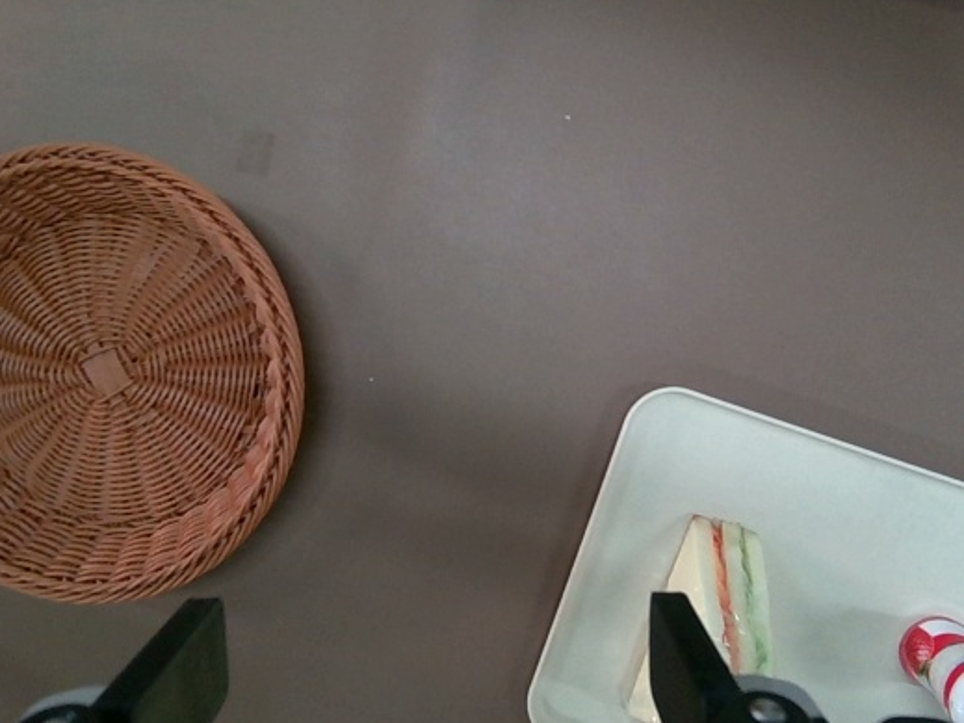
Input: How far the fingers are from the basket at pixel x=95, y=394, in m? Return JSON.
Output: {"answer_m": 0.429}
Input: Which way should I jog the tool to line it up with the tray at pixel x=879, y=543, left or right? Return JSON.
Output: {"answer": "right"}
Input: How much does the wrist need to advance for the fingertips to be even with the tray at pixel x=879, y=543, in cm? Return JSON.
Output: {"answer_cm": 30.0}
